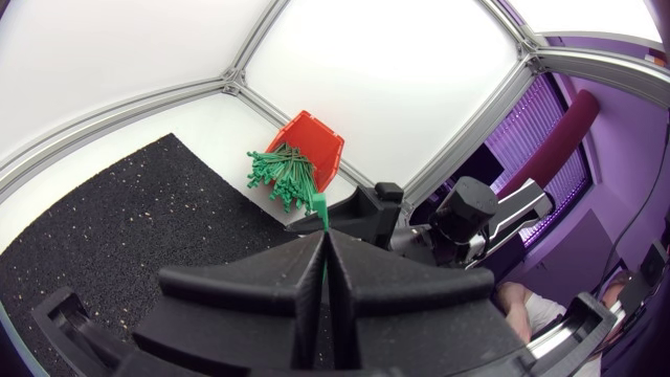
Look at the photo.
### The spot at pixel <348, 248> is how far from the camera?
7.5cm

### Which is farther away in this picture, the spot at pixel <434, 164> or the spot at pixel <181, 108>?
The spot at pixel <434, 164>

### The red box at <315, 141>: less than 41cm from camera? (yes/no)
No

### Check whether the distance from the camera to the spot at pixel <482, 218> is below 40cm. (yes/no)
Yes

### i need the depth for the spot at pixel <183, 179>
36.2cm

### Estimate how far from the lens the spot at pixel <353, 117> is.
73.1cm

